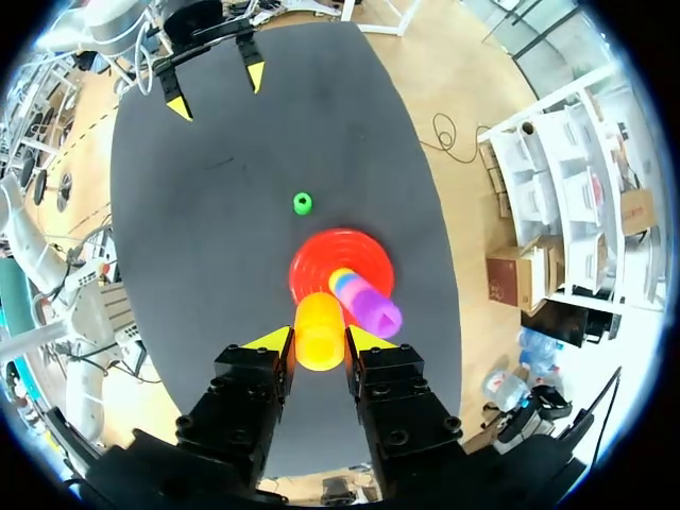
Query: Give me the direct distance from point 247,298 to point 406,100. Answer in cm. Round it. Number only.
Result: 136
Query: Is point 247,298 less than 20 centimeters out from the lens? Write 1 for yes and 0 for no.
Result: 0
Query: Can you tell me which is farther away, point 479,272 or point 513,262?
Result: point 479,272
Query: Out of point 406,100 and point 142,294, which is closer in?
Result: point 142,294
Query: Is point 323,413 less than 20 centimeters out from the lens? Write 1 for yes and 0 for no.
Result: 0
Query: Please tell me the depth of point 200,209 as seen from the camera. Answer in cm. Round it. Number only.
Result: 35
